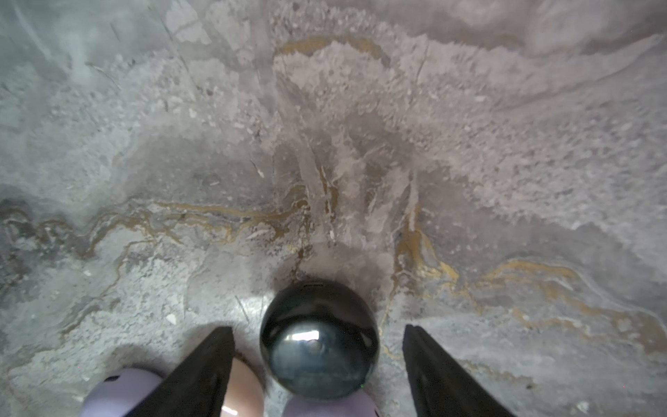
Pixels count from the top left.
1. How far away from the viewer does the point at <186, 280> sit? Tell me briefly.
The point at <186, 280> appears at a camera distance of 11.1 cm.
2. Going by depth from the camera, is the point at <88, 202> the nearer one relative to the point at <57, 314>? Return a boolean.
true
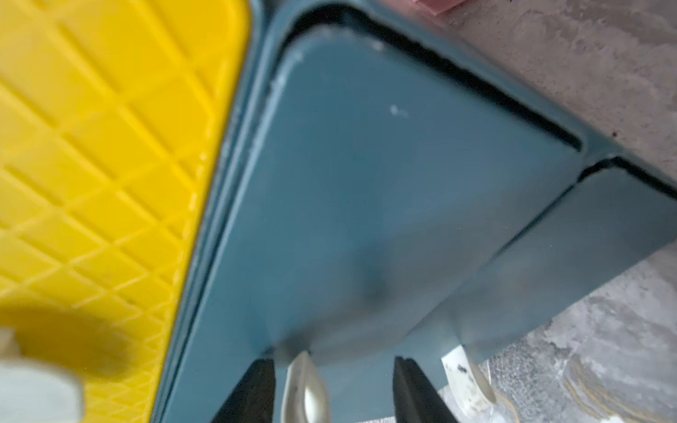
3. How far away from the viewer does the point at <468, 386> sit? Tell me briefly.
The point at <468, 386> appears at a camera distance of 12.6 cm.
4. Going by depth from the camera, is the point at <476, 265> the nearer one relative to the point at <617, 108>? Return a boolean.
true
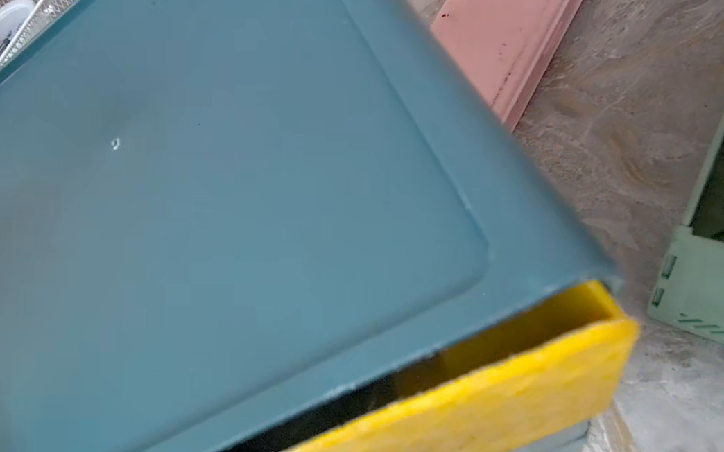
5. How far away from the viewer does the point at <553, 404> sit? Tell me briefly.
The point at <553, 404> appears at a camera distance of 9.6 cm.
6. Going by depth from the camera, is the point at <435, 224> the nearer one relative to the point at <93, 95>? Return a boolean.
true
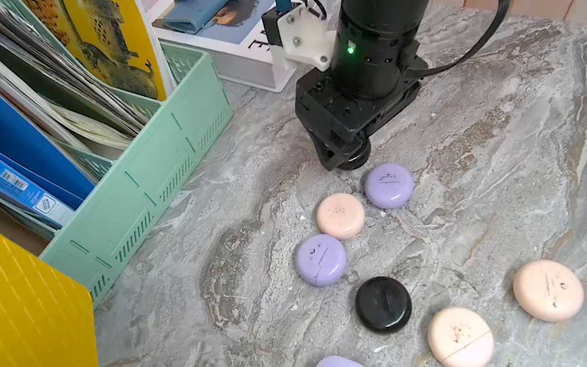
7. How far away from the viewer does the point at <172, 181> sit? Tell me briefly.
The point at <172, 181> appears at a camera distance of 41.6 cm.
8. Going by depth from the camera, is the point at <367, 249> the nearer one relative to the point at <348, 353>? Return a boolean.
false
